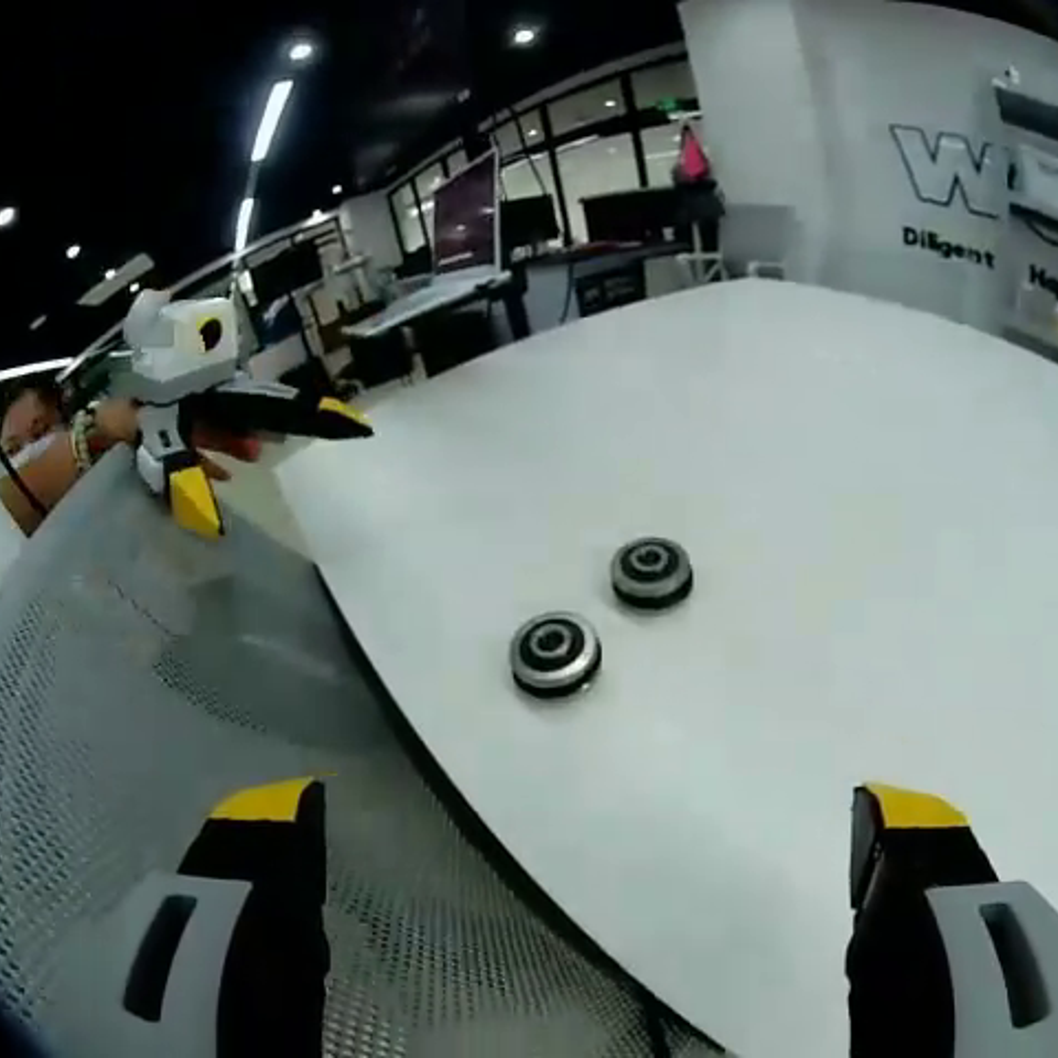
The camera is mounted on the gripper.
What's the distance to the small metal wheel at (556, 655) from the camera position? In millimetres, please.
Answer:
206
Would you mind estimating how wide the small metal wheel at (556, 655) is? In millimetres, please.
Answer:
42
